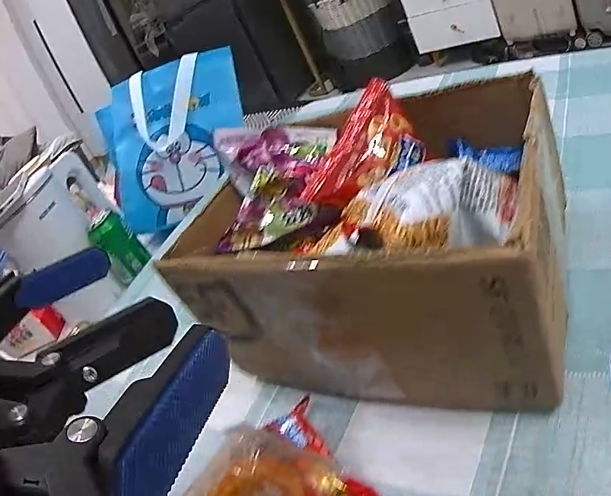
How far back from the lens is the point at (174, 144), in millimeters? 690 millimeters.
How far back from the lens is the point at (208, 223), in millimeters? 288 millimeters.
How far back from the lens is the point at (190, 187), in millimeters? 721 millimeters.
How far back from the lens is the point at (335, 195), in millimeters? 263 millimeters.
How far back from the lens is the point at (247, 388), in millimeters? 308 millimeters.
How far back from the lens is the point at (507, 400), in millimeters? 192 millimeters.
